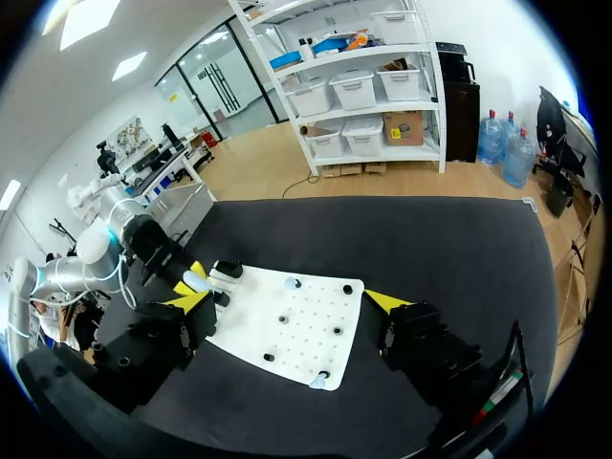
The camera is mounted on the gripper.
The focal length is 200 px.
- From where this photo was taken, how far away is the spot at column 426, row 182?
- 129.3 cm, roughly.
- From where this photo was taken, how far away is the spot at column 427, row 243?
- Around 26.3 cm.
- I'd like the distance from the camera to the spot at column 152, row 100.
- Somewhere near 306.9 cm.
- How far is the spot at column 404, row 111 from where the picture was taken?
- Depth: 115.8 cm.
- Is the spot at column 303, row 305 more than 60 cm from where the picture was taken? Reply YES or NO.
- NO
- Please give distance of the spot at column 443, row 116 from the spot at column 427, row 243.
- Somewhere around 132.7 cm.
